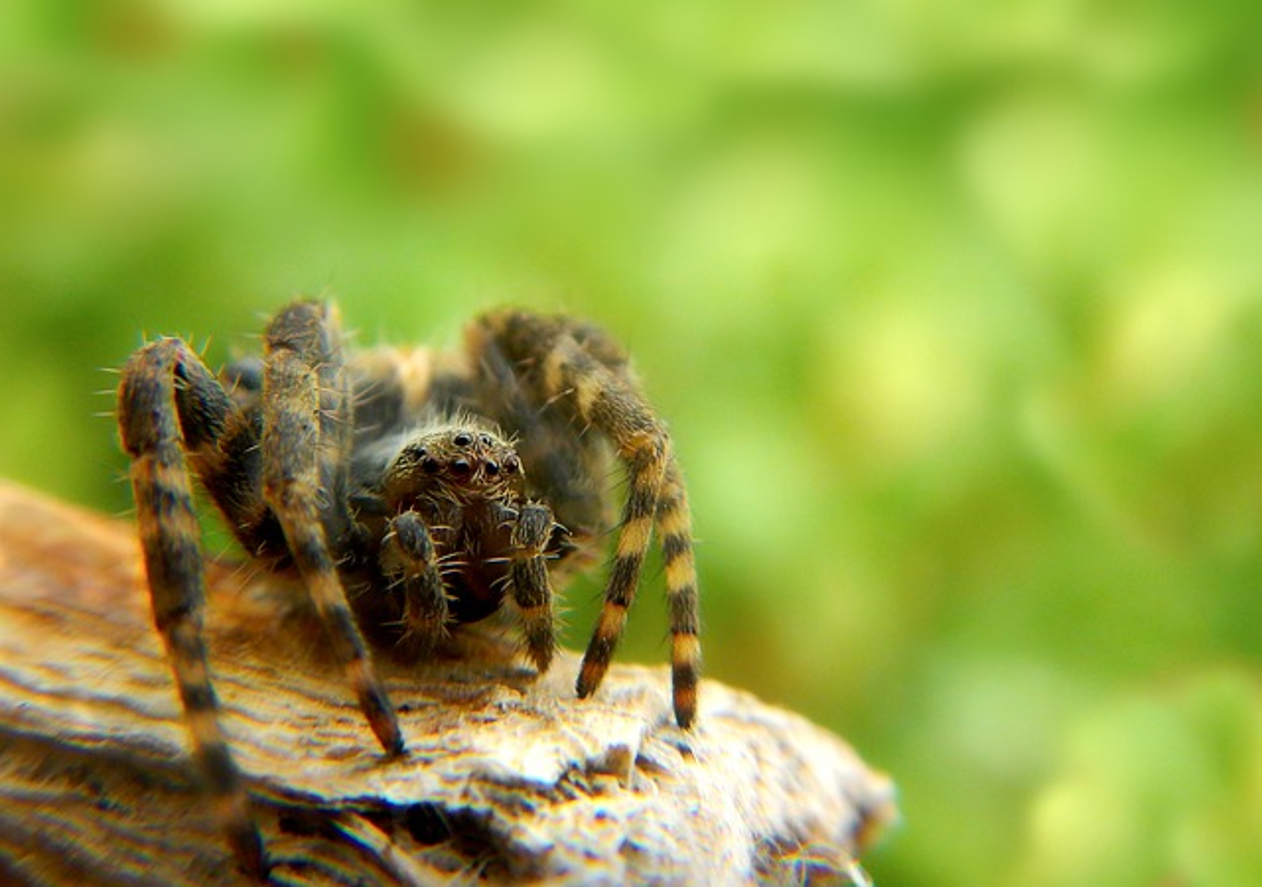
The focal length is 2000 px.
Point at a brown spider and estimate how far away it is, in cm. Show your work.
Position in the image: (403, 499)
Opposite edges: (139, 511), (683, 487)
Size in the image = √((683 − 139)² + (511 − 487)²) = 545 px
Physical size ≈ 1.4 cm
Distance = focal length × physical size ÷ size in the image = 2000 × 1.4 ÷ 545 = 5.1 cm
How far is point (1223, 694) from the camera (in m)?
0.064
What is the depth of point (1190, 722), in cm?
6.4
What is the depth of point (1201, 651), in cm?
6.7
